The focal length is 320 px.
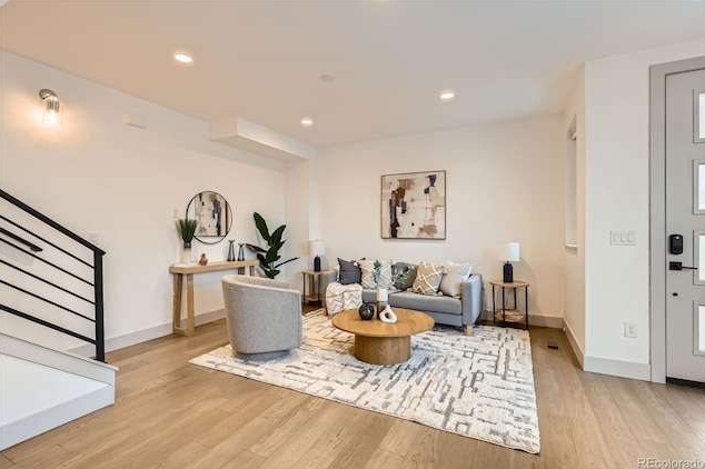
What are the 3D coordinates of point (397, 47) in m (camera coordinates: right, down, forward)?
(0.37, -1.56, 2.68)

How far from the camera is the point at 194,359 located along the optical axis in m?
3.21

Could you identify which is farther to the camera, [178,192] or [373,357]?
[178,192]

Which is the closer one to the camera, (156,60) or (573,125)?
(156,60)

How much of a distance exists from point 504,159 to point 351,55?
2.83m

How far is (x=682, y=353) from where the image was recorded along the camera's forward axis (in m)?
2.61

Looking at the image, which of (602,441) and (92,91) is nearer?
(602,441)

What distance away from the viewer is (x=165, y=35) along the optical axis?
8.24 ft

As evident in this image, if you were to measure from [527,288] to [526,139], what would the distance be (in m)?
2.05

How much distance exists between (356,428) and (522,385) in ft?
4.77

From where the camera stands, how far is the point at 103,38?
2574 millimetres

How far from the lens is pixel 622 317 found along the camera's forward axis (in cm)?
280

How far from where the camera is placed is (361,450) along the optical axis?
187 cm

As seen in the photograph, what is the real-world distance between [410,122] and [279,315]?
10.5 feet

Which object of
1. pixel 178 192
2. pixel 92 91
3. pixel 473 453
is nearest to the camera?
pixel 473 453

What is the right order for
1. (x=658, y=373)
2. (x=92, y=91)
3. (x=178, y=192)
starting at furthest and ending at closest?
(x=178, y=192) → (x=92, y=91) → (x=658, y=373)

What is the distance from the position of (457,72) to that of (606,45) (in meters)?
1.17

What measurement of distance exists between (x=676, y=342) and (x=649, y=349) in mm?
185

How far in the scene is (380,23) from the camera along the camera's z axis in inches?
93.8

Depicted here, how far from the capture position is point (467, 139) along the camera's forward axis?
15.7 feet

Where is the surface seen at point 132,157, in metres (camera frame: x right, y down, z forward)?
(-2.51, -0.88, 3.70)

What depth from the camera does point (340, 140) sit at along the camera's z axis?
5502 millimetres

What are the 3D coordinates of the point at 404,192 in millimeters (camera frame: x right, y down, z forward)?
(831, -671, 5191)
